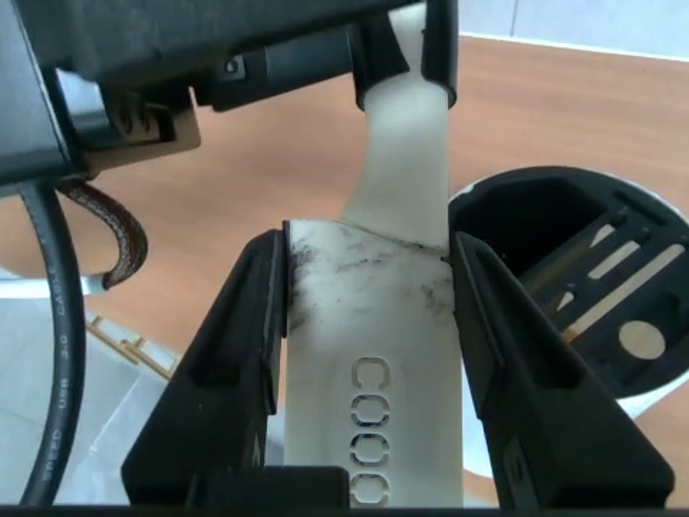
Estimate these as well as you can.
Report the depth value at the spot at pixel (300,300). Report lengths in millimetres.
124 mm
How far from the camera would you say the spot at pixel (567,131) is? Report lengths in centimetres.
60.7 cm
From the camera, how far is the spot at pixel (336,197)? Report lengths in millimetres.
601 mm
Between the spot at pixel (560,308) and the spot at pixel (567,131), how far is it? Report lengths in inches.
17.1 in
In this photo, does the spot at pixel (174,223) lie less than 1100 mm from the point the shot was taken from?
yes
